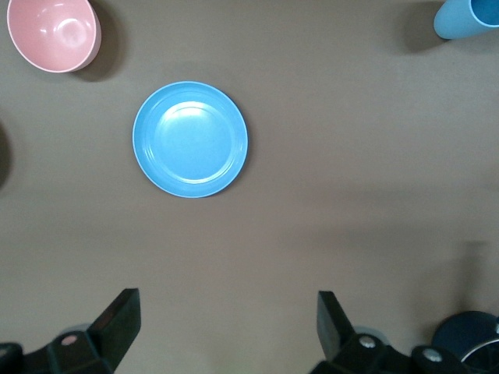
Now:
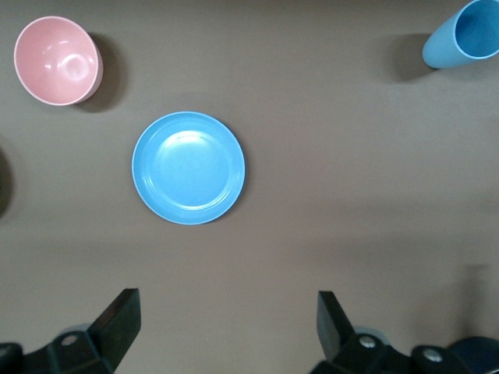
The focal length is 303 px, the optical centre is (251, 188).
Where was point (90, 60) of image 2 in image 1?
[88, 25]
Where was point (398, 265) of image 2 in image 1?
[399, 241]
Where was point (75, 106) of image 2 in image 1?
[72, 74]
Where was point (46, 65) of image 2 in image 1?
[41, 30]
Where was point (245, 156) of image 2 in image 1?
[248, 128]
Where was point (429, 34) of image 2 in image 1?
[442, 2]
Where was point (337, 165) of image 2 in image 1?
[341, 139]
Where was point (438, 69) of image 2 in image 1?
[449, 40]
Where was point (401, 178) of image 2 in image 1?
[405, 153]
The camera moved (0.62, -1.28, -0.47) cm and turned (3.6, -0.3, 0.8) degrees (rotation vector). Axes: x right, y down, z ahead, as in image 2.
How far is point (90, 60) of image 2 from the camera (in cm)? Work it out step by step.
Match in image 1: (88, 25)
Lens distortion: small
Without the rotation = (88, 25) rotated by (-3.6, 0.3, -0.8) degrees = (93, 51)
Shift in y = 51 - 60 = -9 px, too small to triangulate
Depth by eye ≈ 51.1 cm
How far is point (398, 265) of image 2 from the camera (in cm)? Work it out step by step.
Match in image 1: (399, 241)
Lens distortion: small
Without the rotation = (399, 241) rotated by (-3.6, 0.3, -0.8) degrees = (404, 259)
Shift in x = 404 - 398 = 6 px, too small to triangulate
Depth by eye ≈ 55.6 cm
